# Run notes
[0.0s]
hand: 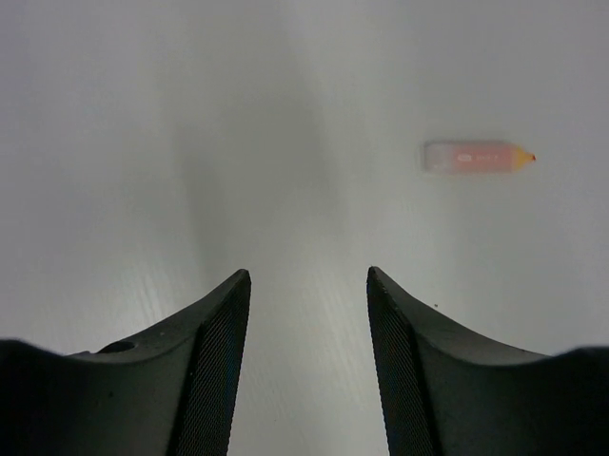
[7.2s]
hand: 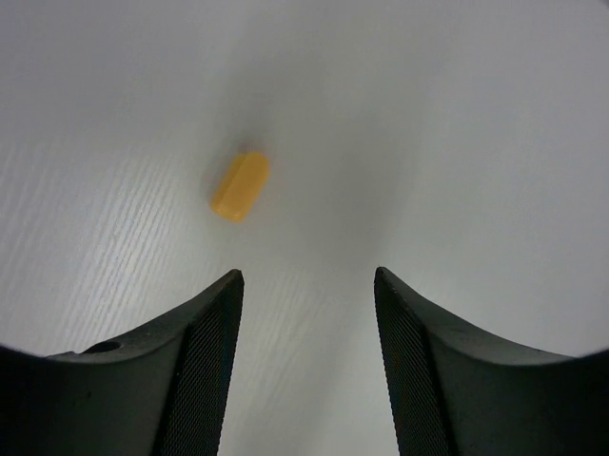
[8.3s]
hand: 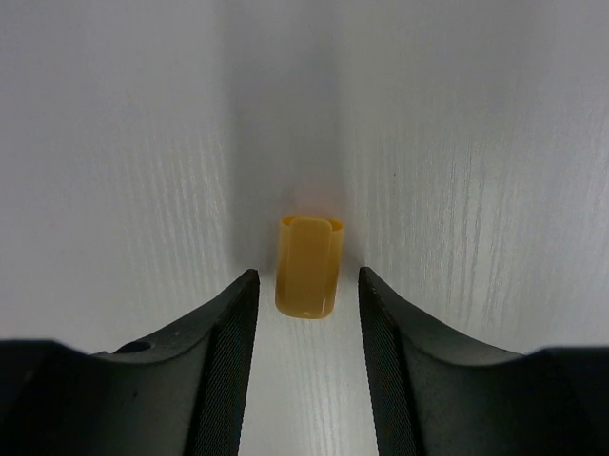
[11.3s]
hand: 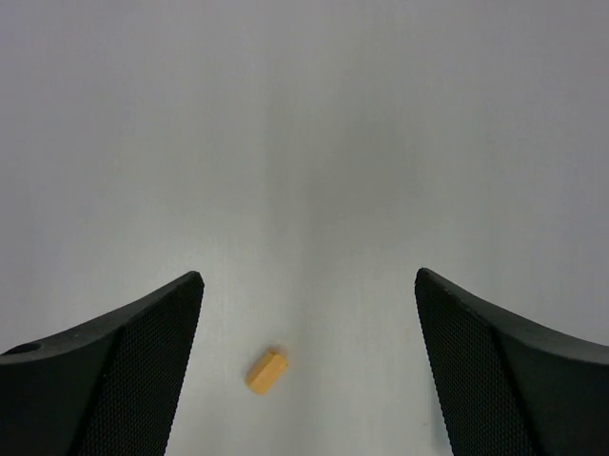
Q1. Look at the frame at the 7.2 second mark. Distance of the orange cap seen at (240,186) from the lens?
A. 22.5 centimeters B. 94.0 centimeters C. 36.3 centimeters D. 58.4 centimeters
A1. A.

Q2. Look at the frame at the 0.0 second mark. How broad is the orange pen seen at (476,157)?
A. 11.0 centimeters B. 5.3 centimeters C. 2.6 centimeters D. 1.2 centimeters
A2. C.

